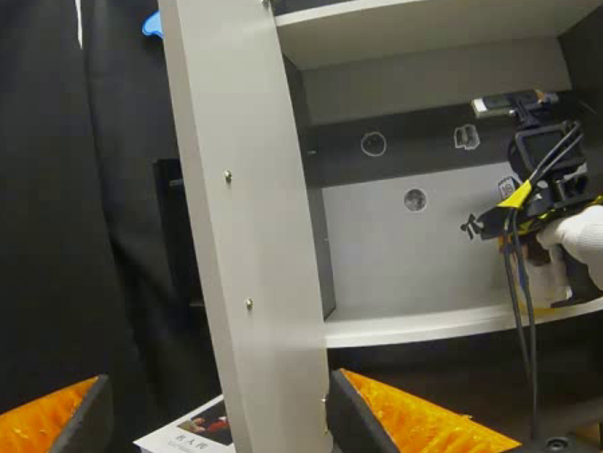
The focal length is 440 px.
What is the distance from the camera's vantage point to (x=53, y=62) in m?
0.858

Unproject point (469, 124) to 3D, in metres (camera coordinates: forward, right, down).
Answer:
(0.665, 0.287, -0.185)

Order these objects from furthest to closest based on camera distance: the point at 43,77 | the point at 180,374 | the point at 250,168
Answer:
the point at 180,374 > the point at 43,77 > the point at 250,168

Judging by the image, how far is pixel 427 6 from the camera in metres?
0.447

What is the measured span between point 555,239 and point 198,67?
37.5cm

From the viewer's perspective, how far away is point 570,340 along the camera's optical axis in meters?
0.644

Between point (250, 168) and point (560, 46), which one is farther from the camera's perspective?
point (560, 46)

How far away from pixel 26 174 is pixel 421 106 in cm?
81.3

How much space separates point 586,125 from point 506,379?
489 mm

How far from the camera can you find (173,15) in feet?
0.737

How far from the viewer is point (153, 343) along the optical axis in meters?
1.065

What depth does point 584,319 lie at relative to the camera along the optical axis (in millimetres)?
635

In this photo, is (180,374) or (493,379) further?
(180,374)

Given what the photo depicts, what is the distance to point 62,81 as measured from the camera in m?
0.886

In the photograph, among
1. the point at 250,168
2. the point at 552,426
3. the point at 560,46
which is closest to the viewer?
the point at 250,168

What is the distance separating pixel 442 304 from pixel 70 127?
93.9 cm

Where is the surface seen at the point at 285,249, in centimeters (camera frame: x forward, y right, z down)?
(37.8, -1.4, 2.3)

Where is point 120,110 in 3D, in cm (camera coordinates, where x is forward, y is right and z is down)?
(98.4, -45.6, -33.3)

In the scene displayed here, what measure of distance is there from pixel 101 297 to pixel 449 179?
83.5cm

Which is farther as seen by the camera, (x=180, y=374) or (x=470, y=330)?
(x=180, y=374)

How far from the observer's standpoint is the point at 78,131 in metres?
0.936

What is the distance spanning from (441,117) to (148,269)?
793 millimetres

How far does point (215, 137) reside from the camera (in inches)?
10.17
